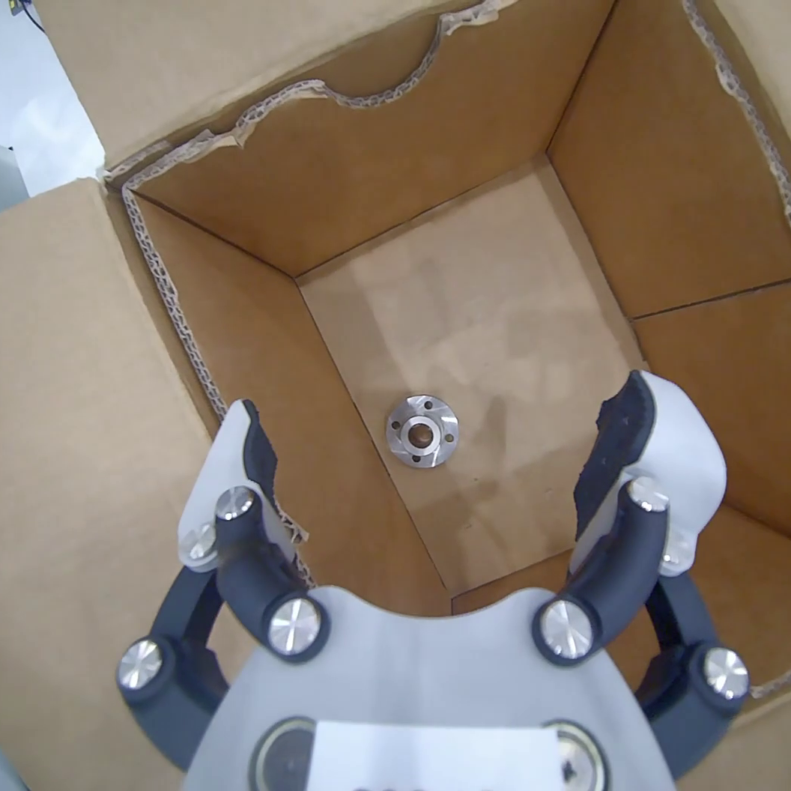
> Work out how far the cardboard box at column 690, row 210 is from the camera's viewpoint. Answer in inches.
Around 6 inches.
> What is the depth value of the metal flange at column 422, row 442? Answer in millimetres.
Maybe 276 millimetres.
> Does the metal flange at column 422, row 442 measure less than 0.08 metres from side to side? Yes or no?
Yes.
